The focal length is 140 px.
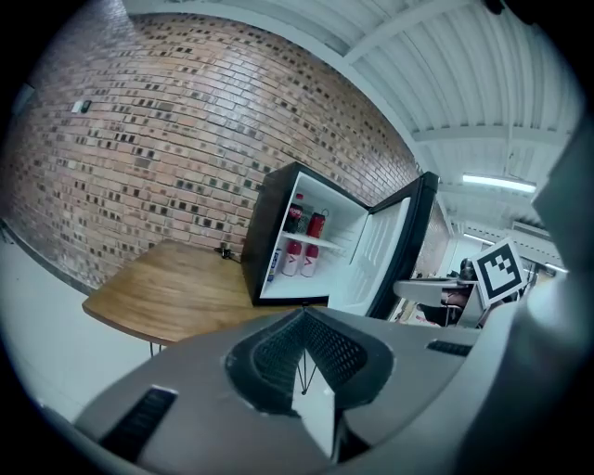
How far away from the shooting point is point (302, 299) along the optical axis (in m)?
0.535

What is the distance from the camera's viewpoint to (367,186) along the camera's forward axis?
127.1cm

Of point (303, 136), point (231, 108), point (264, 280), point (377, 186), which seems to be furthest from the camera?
point (377, 186)

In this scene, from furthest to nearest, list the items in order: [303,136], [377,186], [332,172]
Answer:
[377,186], [332,172], [303,136]

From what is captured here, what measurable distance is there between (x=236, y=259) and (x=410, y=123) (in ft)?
8.997

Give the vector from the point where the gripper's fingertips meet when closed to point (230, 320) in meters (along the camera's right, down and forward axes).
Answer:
(-0.212, 0.205, 0.236)

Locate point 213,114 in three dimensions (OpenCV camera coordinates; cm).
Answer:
(-53.0, -71.3, 61.7)

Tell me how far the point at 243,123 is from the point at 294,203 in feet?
2.183

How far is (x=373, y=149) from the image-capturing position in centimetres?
120.3

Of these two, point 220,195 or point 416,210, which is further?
point 220,195

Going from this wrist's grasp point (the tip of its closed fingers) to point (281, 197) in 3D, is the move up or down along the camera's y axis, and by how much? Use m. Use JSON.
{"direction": "up", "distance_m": 0.156}

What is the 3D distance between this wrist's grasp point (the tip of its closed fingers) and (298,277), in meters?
0.589

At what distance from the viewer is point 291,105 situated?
0.794 metres

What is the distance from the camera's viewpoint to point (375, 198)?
136.4cm

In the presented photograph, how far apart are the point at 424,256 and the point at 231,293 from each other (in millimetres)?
3929

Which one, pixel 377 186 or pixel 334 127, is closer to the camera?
pixel 334 127

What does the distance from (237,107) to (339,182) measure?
92.8 centimetres

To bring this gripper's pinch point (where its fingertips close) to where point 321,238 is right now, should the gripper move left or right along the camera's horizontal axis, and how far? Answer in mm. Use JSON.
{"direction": "right", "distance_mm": 107}

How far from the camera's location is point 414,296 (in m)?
0.166

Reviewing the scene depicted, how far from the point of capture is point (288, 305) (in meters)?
0.514

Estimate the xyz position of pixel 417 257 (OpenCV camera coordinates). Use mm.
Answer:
(190, 41, 190)

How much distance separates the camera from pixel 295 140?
880 mm

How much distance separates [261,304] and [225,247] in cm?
56.2

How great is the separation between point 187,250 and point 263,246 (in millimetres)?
505

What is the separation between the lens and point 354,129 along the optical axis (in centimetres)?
105.1

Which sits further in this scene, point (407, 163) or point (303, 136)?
point (407, 163)

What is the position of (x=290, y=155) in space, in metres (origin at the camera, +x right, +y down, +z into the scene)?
(-0.073, -0.527, 0.893)
